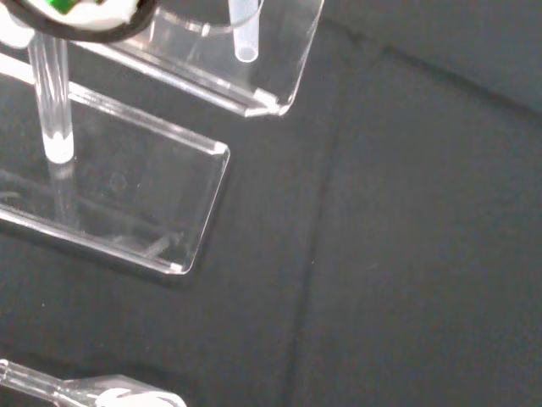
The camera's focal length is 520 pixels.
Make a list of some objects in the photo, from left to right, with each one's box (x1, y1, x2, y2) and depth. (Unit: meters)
- clear plastic tray: [0, 54, 230, 275], 0.343 m
- clear plastic tube: [28, 31, 74, 164], 0.233 m
- clear plastic tray: [78, 0, 324, 116], 0.171 m
- translucent white tube: [229, 0, 259, 63], 0.177 m

